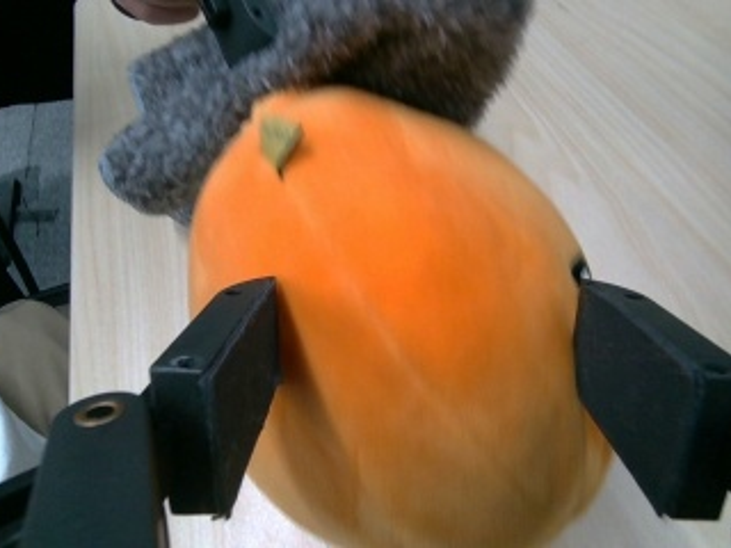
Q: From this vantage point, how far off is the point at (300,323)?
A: It's about 9.5 centimetres away.
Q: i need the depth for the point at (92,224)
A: It's 27.3 centimetres away.
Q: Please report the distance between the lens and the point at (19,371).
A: 30.6 centimetres or so.
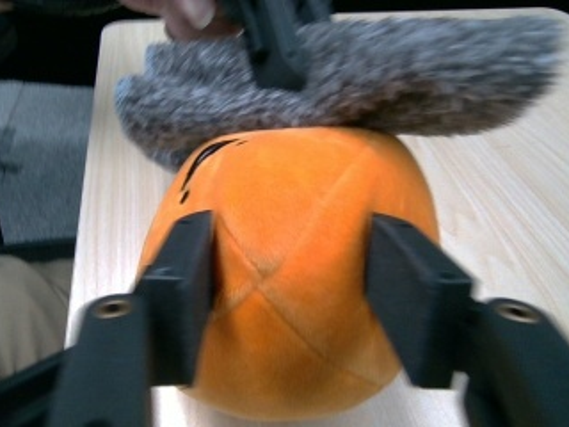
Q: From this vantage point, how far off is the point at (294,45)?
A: It's about 13.6 centimetres away.
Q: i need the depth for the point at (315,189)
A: It's 9.6 centimetres away.
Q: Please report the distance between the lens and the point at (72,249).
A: 41.1 centimetres or so.
